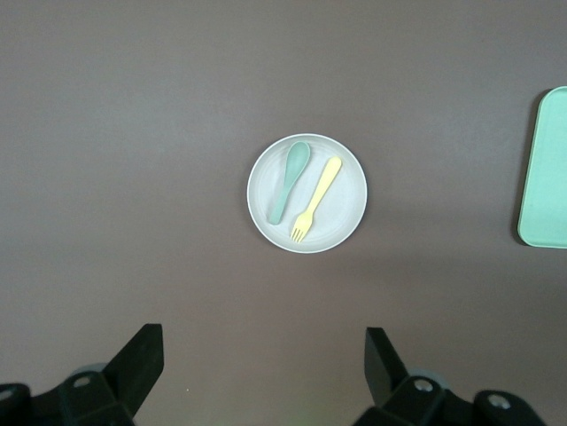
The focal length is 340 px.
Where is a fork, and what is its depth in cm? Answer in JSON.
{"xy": [304, 222], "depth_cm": 59.1}
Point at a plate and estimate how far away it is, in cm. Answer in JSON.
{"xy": [337, 216], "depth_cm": 59.7}
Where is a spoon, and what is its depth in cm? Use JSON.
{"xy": [299, 151], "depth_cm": 57.1}
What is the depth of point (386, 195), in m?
0.593
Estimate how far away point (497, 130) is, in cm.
57.2
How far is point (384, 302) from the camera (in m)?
0.620
